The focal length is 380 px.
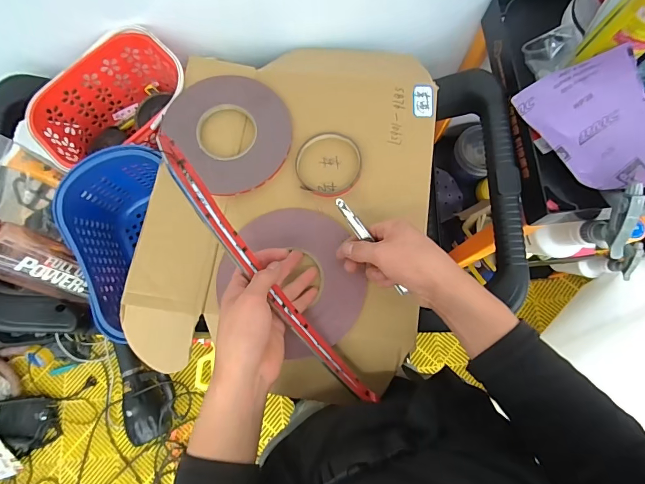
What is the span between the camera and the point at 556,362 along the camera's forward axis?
33.9 centimetres

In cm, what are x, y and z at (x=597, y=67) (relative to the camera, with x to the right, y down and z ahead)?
(34.6, -22.0, 46.9)

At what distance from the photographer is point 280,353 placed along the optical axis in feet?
1.217

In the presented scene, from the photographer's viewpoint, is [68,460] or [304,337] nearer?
[304,337]

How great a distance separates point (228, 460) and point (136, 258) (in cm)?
26.8

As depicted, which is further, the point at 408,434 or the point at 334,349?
the point at 334,349

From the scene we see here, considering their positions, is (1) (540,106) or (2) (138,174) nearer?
(1) (540,106)

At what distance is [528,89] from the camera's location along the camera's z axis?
501 millimetres

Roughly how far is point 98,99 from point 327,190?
409 mm

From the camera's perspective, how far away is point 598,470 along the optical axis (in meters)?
0.303

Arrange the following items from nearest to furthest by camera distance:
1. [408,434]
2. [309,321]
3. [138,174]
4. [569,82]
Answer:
[408,434] → [309,321] → [569,82] → [138,174]

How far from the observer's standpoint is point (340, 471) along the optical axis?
0.318 meters

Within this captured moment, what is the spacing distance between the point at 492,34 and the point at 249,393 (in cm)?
59.1

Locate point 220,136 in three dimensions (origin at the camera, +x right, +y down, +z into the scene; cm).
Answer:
(-13.7, -14.2, 50.9)

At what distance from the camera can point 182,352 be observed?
1.481 ft

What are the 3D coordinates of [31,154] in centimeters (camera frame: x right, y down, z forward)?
(-42.8, -12.9, 55.7)

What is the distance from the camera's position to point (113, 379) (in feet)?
4.374

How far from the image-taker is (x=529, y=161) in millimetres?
507

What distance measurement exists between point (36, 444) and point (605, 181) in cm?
171.6

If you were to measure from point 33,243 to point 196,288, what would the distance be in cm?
27.7

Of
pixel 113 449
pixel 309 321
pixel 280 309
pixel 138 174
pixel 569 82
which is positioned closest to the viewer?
pixel 280 309

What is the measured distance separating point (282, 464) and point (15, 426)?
1341 mm

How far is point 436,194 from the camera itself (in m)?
0.944
